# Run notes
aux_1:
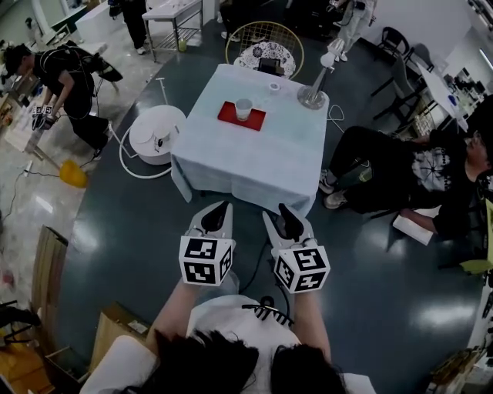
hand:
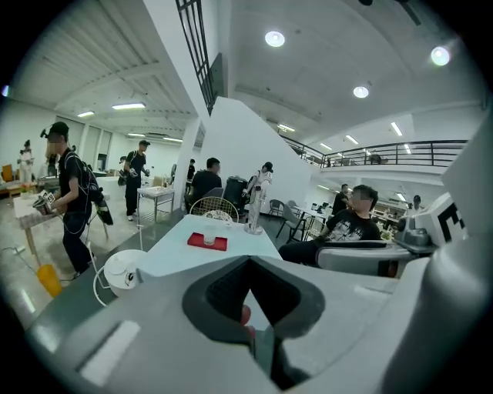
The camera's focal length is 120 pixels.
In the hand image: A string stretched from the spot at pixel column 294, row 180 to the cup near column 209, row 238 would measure 3.89 metres.
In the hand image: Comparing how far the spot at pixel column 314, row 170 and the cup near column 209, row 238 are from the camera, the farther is the spot at pixel column 314, row 170.
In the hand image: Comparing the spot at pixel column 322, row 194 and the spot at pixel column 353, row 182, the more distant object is the spot at pixel column 322, row 194.
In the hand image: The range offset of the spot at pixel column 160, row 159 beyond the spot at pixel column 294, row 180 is 0.76 metres.
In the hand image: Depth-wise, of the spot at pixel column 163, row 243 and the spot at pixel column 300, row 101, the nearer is the spot at pixel column 163, row 243.
